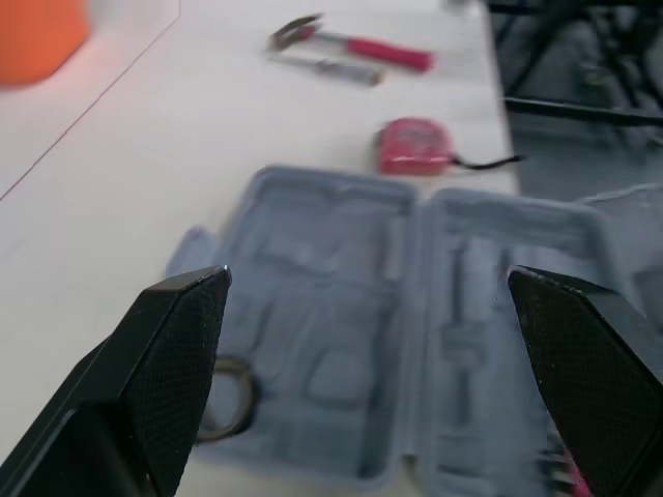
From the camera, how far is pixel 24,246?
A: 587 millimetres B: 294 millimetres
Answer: B
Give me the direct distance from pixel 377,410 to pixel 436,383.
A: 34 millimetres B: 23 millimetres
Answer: A
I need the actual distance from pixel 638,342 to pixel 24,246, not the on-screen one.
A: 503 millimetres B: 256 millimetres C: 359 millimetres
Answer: C
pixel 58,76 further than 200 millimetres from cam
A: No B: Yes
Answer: B
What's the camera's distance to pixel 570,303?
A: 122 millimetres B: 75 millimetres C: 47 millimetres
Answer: B
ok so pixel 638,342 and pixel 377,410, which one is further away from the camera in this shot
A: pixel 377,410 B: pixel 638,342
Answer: A
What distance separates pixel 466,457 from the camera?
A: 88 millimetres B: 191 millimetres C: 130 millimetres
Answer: B
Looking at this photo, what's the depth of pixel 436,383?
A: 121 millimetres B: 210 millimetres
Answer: B
